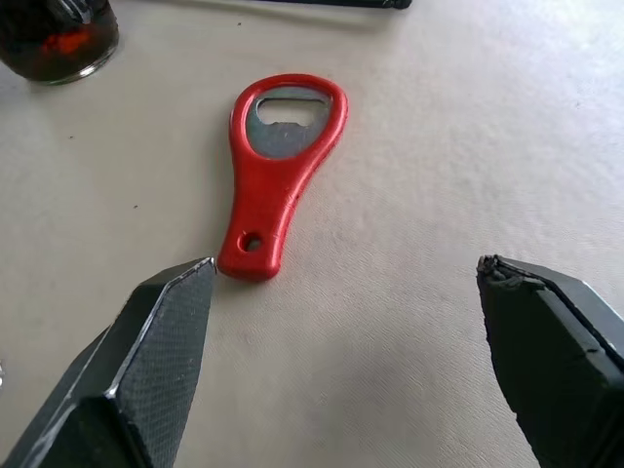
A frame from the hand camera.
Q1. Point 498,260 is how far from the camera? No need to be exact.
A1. approx. 91 millimeters

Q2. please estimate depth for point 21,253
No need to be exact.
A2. approx. 134 millimeters

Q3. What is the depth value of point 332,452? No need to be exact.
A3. approx. 96 millimeters

